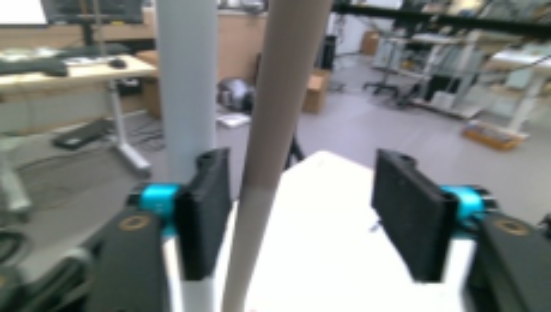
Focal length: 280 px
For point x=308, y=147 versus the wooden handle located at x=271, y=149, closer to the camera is the wooden handle located at x=271, y=149.
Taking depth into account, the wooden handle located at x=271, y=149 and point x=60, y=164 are 2.09 meters apart.
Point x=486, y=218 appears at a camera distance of 0.07 meters.
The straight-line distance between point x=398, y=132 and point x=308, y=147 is 0.98 meters.
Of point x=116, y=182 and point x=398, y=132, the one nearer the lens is point x=116, y=182.
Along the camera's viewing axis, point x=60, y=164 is 1.71 meters out.
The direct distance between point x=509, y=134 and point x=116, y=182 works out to 3.27 meters.
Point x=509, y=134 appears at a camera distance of 2.61 meters.
